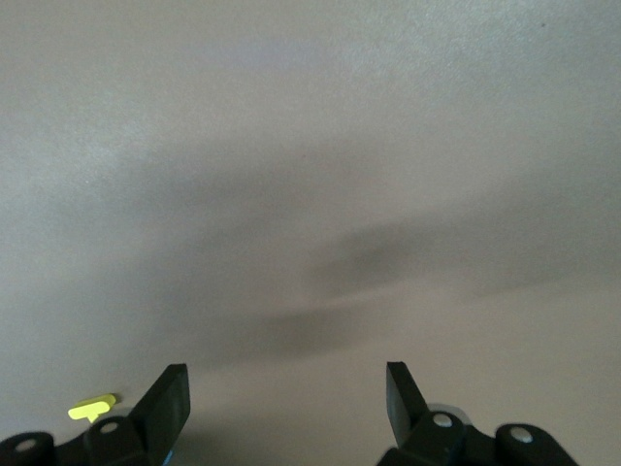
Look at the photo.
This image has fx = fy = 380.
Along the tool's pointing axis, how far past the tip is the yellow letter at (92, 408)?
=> 0.083m
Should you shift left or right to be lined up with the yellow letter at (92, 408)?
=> left
